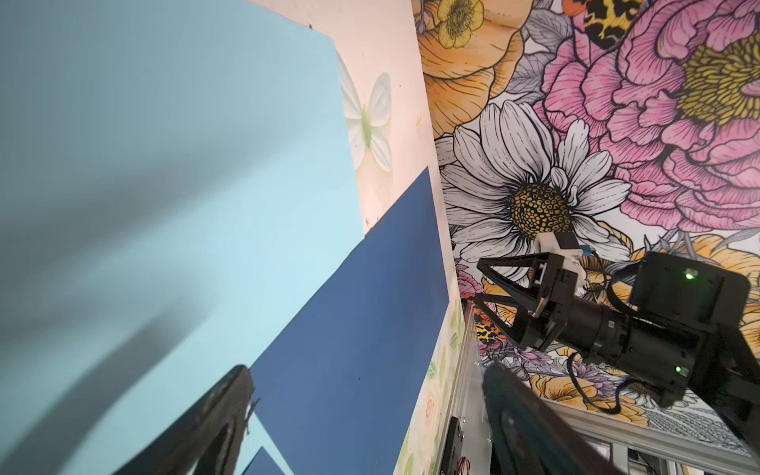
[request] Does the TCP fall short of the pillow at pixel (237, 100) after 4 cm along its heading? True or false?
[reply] There isn't a pillow in this view.
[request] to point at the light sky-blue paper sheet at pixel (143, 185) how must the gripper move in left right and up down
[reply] Left by 8.0 cm / up by 5.9 cm
